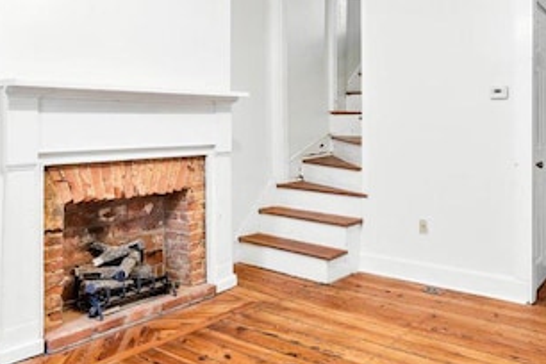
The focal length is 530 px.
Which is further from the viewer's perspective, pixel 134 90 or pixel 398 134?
pixel 398 134

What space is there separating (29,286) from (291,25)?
3.13 metres

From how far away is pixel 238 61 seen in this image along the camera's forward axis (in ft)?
14.7

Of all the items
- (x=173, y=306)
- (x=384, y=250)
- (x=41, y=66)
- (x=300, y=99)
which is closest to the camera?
(x=41, y=66)

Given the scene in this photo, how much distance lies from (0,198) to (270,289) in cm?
190

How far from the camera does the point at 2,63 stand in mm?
2689

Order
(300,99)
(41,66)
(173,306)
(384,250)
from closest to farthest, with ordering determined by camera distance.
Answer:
(41,66)
(173,306)
(384,250)
(300,99)

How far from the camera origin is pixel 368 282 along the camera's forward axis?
159 inches

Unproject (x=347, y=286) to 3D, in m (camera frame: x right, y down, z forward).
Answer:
(0.55, 0.74, 3.98)

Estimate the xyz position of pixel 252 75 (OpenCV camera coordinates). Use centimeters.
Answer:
(-17, -95, 464)

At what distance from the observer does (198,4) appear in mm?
3541

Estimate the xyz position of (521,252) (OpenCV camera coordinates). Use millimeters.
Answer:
(1674, 465, 3521)

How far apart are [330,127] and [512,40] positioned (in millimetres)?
2318

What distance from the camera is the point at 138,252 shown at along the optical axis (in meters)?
3.63

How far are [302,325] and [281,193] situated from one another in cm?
176

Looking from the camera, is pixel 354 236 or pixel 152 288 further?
pixel 354 236

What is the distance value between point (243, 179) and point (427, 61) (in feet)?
6.11

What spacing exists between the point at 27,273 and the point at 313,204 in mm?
2414

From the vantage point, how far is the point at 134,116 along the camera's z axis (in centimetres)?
323

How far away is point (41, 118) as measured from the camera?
110 inches

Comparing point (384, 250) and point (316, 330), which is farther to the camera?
point (384, 250)

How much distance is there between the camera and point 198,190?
371 centimetres

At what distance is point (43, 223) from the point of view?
2.93m
